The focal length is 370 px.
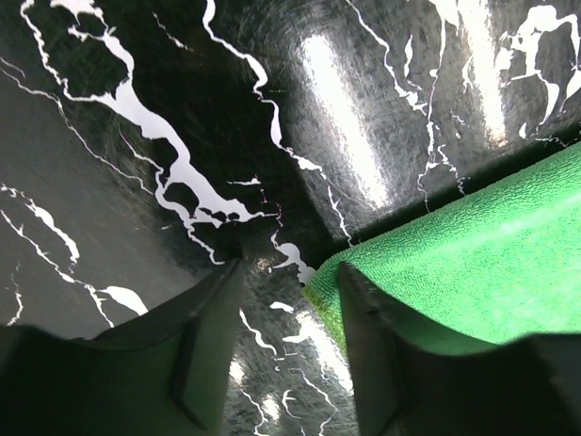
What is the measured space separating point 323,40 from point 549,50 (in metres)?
0.082

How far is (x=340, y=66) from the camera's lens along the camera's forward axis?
0.120 metres

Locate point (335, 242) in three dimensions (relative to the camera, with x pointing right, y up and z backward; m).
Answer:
(0.019, -0.010, -0.154)

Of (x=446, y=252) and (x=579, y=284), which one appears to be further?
(x=579, y=284)

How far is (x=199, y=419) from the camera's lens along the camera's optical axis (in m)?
0.083

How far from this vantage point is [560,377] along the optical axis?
0.102 ft

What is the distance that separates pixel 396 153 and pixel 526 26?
59 millimetres

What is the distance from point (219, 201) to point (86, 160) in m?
0.046

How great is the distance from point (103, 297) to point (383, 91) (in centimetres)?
13.4

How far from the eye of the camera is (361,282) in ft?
0.379

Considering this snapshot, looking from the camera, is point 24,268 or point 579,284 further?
point 579,284

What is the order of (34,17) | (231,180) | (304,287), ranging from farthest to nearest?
1. (304,287)
2. (231,180)
3. (34,17)

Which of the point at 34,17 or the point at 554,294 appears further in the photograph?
the point at 554,294

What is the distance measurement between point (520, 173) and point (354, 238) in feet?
0.227

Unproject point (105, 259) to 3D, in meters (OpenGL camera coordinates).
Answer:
(-0.071, -0.016, -0.141)

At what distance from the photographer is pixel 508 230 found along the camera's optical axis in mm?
147

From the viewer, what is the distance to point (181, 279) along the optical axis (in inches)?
5.93

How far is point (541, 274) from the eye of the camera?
16.9 cm

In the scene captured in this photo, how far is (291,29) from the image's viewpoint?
0.113m

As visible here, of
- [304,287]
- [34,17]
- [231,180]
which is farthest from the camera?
[304,287]

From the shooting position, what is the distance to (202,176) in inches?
5.16

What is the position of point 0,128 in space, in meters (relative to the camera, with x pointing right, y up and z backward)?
(-0.090, 0.028, -0.114)

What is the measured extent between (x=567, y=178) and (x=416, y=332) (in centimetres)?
10.6
